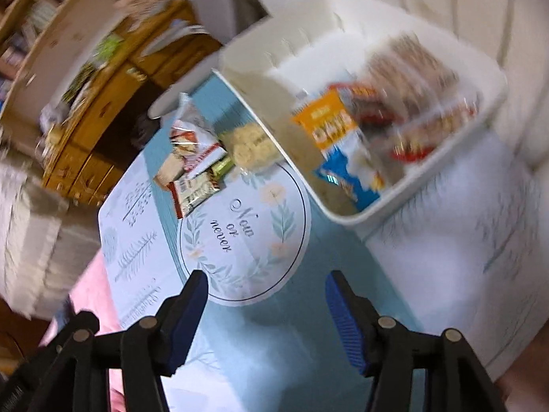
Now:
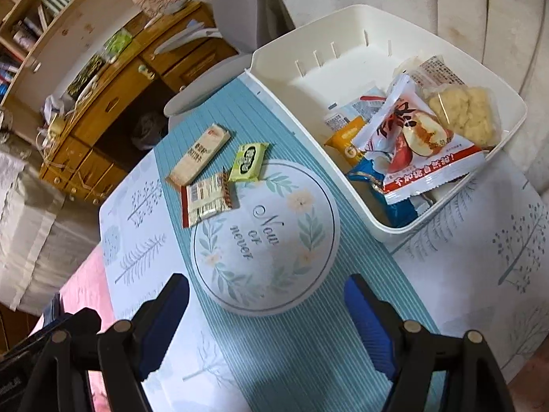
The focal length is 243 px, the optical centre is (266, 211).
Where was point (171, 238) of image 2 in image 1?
[161, 235]
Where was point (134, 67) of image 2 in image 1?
[124, 71]
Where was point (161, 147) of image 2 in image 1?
[148, 149]
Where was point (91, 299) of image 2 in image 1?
[98, 298]
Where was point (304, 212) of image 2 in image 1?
[277, 204]
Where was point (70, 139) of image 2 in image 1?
[69, 146]
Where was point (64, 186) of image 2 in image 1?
[68, 192]
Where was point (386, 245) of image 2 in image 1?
[357, 233]
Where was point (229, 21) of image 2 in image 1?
[210, 18]
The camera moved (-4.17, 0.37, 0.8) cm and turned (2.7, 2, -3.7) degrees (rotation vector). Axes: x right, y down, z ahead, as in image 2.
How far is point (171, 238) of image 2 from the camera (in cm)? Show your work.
Match in image 1: (161, 235)
Lens distortion: too large to triangulate
Estimated depth: about 35.2 cm
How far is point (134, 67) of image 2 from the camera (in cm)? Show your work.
Match in image 1: (124, 71)
Lens distortion: too large to triangulate
Estimated depth: about 77.9 cm
